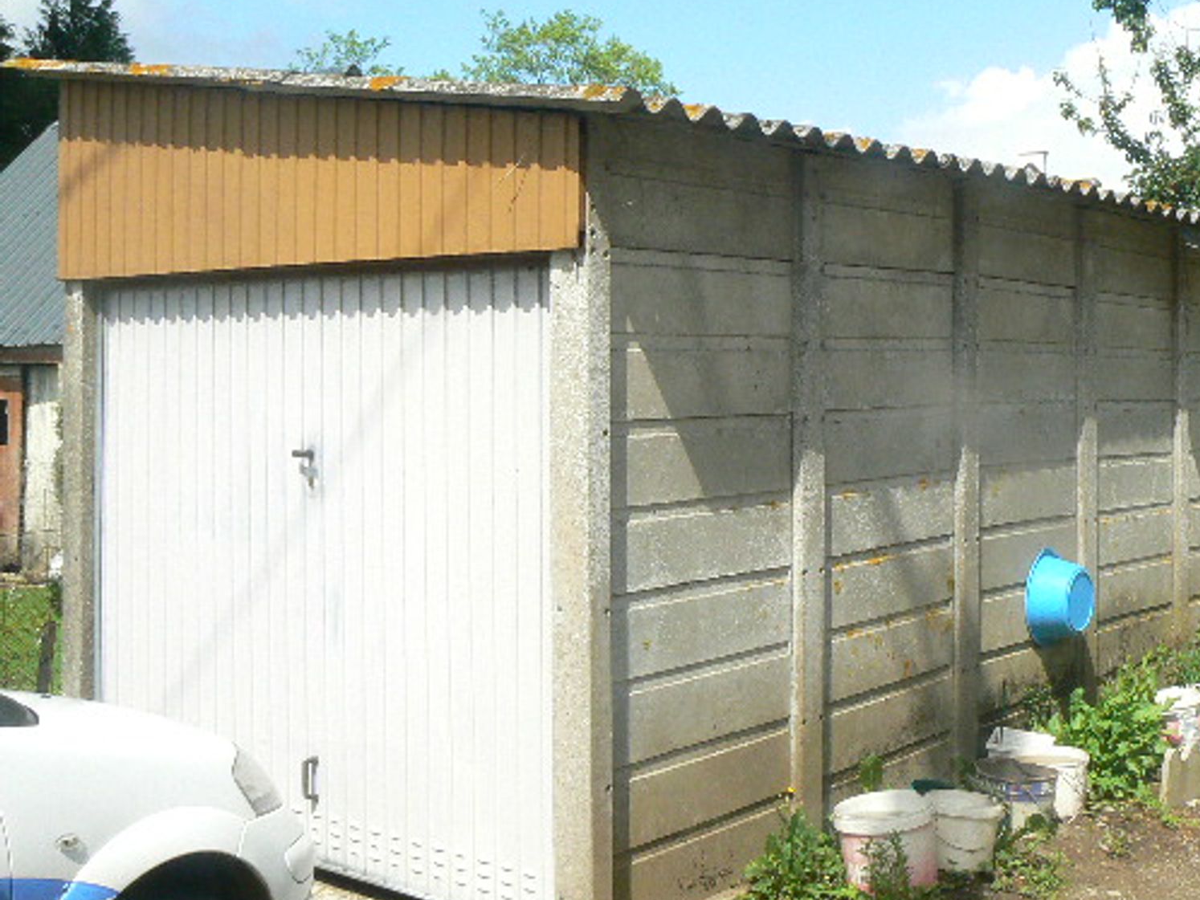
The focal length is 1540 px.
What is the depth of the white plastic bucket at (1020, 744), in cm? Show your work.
Endpoints: (985, 741), (1056, 743)
True span ~ 34.0 cm
Apparent span = sqrt((1056 - 985)**2 + (743 - 741)**2) = 71 px
Distance = focal length * true span / apparent span = 1540 * 34.0 / 71 = 737.5 cm
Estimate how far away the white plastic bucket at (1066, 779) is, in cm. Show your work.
Endpoints: (1062, 745), (1062, 822)
True span ~ 35.0 cm
Apparent span = 822 - 745 = 77 px
Distance = focal length * true span / apparent span = 1540 * 35.0 / 77 = 700.0 cm
